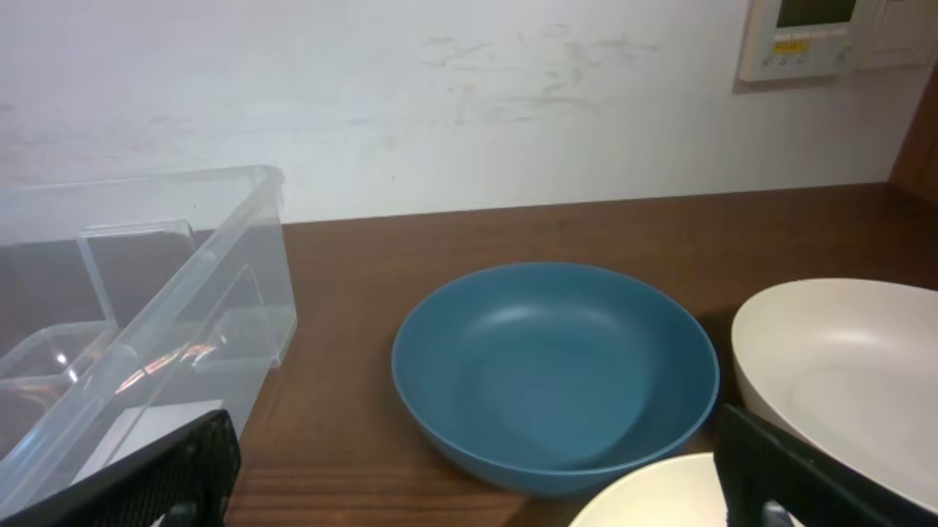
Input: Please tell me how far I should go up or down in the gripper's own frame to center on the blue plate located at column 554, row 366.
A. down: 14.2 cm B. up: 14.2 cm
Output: A. down: 14.2 cm
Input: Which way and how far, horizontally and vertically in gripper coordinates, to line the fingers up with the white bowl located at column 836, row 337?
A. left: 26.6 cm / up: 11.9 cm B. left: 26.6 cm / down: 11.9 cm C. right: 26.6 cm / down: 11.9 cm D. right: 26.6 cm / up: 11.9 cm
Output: C. right: 26.6 cm / down: 11.9 cm
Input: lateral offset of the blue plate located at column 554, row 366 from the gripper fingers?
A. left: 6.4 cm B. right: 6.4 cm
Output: B. right: 6.4 cm
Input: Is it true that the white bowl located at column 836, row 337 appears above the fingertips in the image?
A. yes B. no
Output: A. yes
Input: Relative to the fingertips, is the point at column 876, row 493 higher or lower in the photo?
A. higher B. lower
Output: B. lower
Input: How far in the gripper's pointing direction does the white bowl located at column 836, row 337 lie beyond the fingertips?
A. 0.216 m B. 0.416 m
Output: A. 0.216 m
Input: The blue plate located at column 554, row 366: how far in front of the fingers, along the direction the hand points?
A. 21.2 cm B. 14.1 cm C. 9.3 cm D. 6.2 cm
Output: A. 21.2 cm
